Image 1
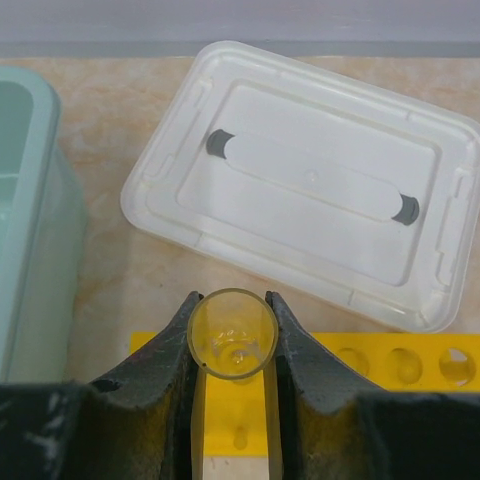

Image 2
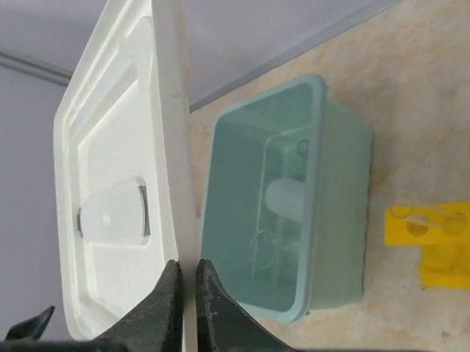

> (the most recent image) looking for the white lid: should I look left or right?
Left
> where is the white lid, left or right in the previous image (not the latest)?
Right
